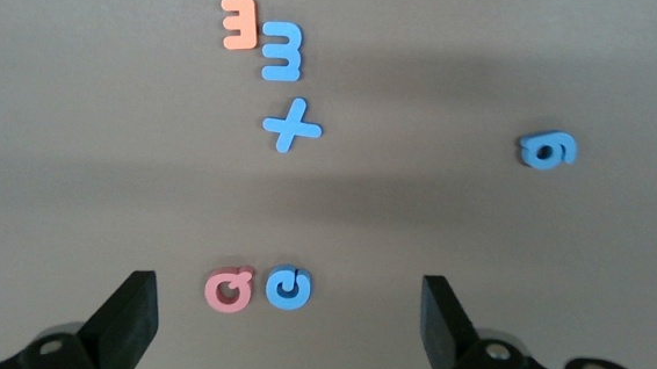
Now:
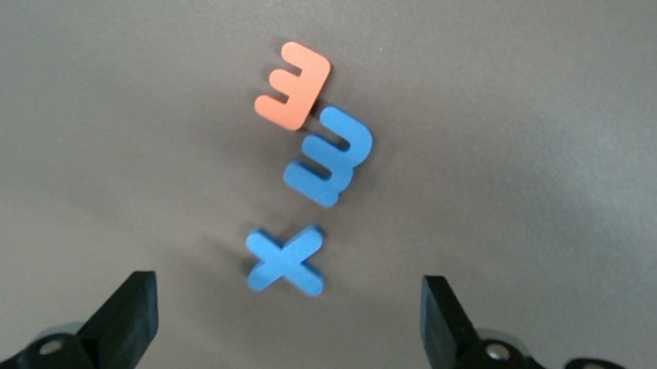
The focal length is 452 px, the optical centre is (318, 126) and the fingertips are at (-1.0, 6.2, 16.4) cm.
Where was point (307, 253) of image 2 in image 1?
[300, 113]
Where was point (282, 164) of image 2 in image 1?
[259, 70]
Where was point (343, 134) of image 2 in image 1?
[281, 33]
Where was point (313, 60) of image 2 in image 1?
[242, 2]
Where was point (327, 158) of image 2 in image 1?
[281, 52]
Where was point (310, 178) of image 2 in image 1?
[278, 68]
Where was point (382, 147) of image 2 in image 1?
[308, 30]
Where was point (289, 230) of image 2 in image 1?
[284, 108]
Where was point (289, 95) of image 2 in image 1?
[240, 29]
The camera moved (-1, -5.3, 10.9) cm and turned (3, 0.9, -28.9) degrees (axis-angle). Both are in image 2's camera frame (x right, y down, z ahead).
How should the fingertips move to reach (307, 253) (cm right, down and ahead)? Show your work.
Same point in image 1: (300, 113)
Lens distortion: small
With the camera's turn undone = (300, 113) rotated by (-3, -0.9, 28.9) degrees = (296, 127)
Shift in y = 127 - 253 = -126 px
Pixels from centre = 127 - 126 = 1 px
Depth = (focal length × move down - pixels from centre × move ahead) / shift = (452 × (-5.3) - 1 × 10.9) / (-126) = (-2395.6 - 10.9) / (-126) = -2406.5 / (-126) = 19.1 cm
Right of the camera = (x - centre x) × depth / focal length = (307 - 318) × 19.1 / 452 = -0.5 cm
Down from the camera = (y - centre y) × depth / focal length = (253 - 126) × 19.1 / 452 = 5.4 cm
From the fingertips = (right, down, depth) - fingertips = (-0.5, 5.4, 19.1) - (-1.0, 6.2, 16.4) = (0.5, -0.8, 2.7) cm
If I closed now, would that point be between the fingertips? no
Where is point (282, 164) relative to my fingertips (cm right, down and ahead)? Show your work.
Same point in image 1: (259, 70)
Lens distortion: small
With the camera's turn undone = (259, 70) rotated by (-3, -0.9, 28.9) degrees = (281, 70)
Shift in y = 70 - 164 = -94 px
Pixels from centre = 70 - 126 = -56 px
Depth = (focal length × move down - pixels from centre × move ahead) / shift = (452 × (-5.3) - (-56) × 10.9) / (-94) = (-2395.6 - (-610.4)) / (-94) = -1785.2 / (-94) = 19.0 cm
Right of the camera = (x - centre x) × depth / focal length = (282 - 318) × 19.0 / 452 = -1.5 cm
Down from the camera = (y - centre y) × depth / focal length = (164 - 126) × 19.0 / 452 = 1.6 cm
From the fingertips = (right, down, depth) - fingertips = (-1.5, 1.6, 19.0) - (-1.0, 6.2, 16.4) = (-0.5, -4.6, 2.6) cm
If I closed now, would that point be between the fingertips? no
